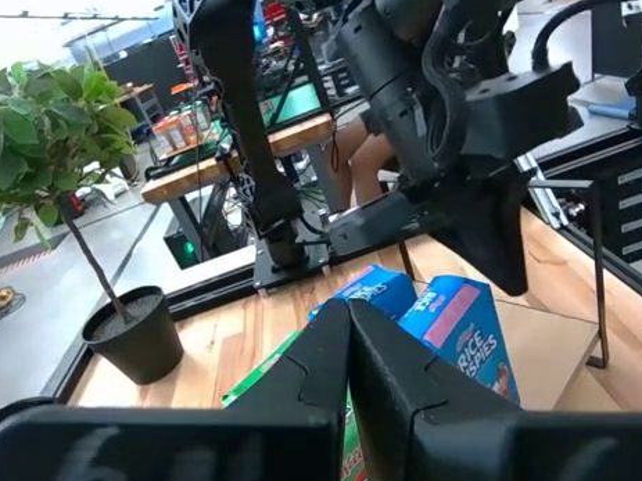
Say the depth of the boxes @ (459,329).
Estimated at 0.29 m.
depth from camera for point (290,269)
Maybe 0.72 m.
Quick check: how far is point (14,334) from the boxes @ (459,329)?
3.58 m or so.
